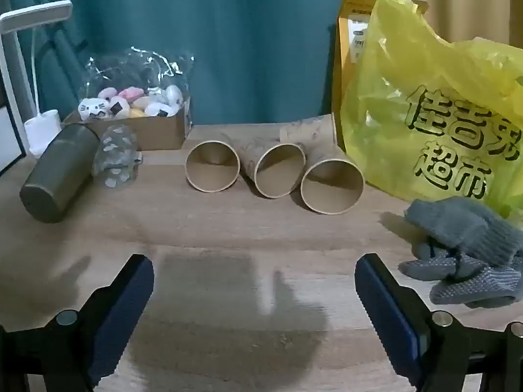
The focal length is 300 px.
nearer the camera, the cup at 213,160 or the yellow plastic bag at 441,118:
The yellow plastic bag.
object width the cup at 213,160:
2.9 in.
